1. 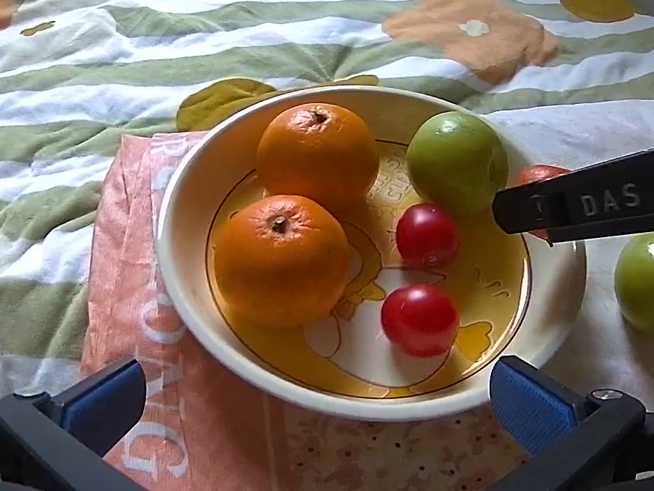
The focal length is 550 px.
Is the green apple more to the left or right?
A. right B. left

A. right

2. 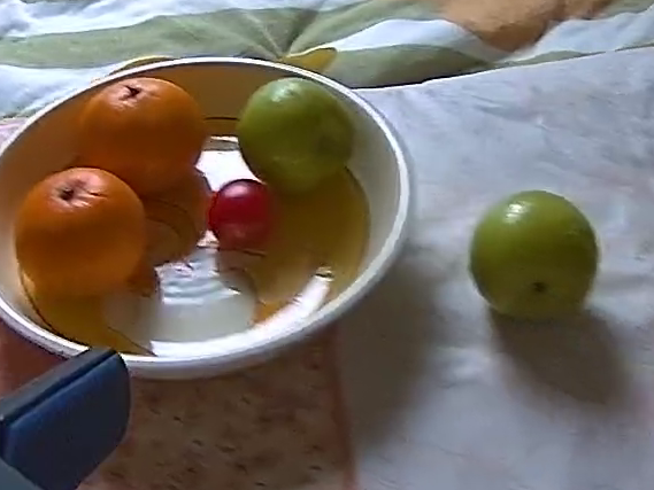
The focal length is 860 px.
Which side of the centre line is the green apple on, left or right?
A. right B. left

A. right

